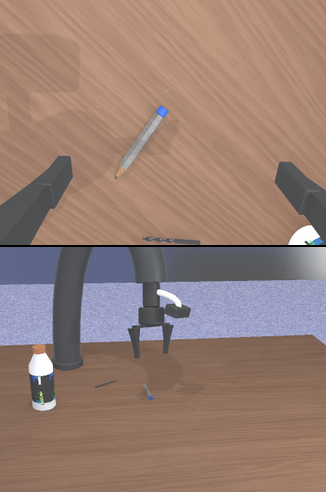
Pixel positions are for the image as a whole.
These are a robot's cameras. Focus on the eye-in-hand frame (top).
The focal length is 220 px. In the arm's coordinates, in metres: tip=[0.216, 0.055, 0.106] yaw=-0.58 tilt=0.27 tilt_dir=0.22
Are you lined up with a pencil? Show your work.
Pencil: pixel (141, 140)
Where the gripper would land: (144, 123)
Gap right in the picture ≈ -0.004 m
Gap up in the picture ≈ -0.014 m
Picture right, in the arm's axes = (cos(yaw), sin(yaw)) = (cos(-0.58), sin(-0.58)) = (0.836, -0.548)
Picture up, in the arm's axes = (-sin(yaw), cos(yaw)) = (0.548, 0.836)
Move = gap right × picture right + gap up × picture up = -0.004 × (0.836, -0.548) + (-0.014) × (0.548, 0.836) = (-0.011, -0.010) m
Goal = tip + move = (0.216, 0.055) + (-0.011, -0.010) = (0.205, 0.045) m
Distance to move = √((-0.011)² + (-0.010)²) = 0.015 m
Lined up (within 0.02 m)? 0.015 < 0.02, so yes
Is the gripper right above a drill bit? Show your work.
Drill bit: pixel (174, 241)
Where the gripper would land: (144, 123)
Gap right in the picture ≈ 0.036 m
Gap up in the picture ≈ -0.131 m
Picture right, in the arm's axes = (cos(yaw), sin(yaw)) = (cos(-0.58), sin(-0.58)) = (0.836, -0.548)
Picture up, in the arm's axes = (-sin(yaw), cos(yaw)) = (0.548, 0.836)
Move = gap right × picture right + gap up × picture up = 0.036 × (0.836, -0.548) + (-0.131) × (0.548, 0.836) = (-0.042, -0.129) m
Goal = tip + move = (0.216, 0.055) + (-0.042, -0.129) = (0.174, -0.074) m
Distance to move = √((-0.042)² + (-0.129)²) = 0.136 m
Lined up (within 0.02 m)? 0.136 ≥ 0.02, so no
